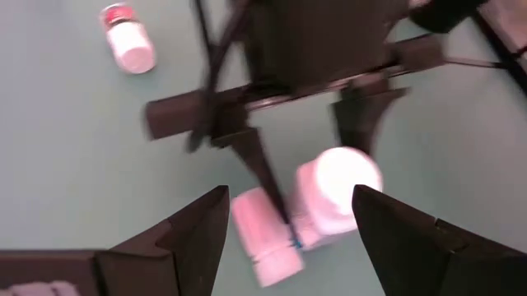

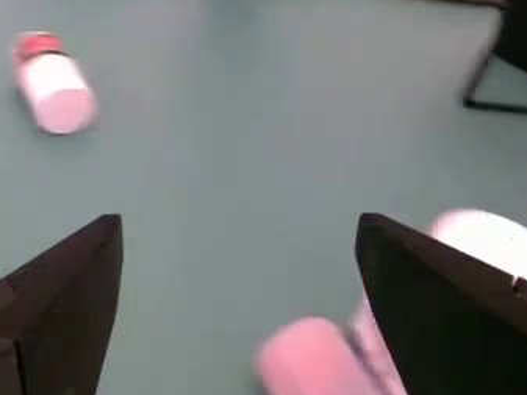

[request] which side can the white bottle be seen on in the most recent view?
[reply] left
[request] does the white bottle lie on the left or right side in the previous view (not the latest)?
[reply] right
